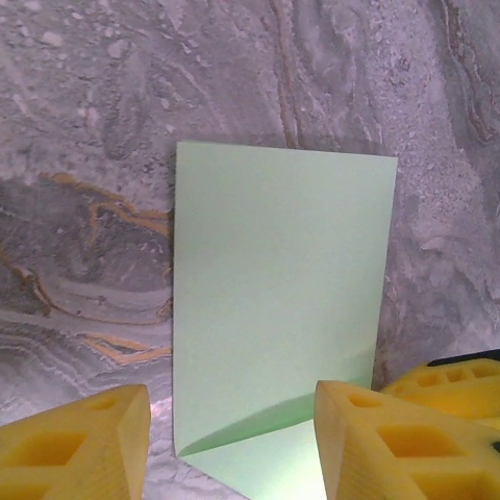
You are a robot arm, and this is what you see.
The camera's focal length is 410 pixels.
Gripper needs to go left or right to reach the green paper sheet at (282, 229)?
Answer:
Right
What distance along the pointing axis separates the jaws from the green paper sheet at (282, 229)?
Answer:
68 mm
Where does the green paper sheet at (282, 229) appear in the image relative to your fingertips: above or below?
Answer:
Above
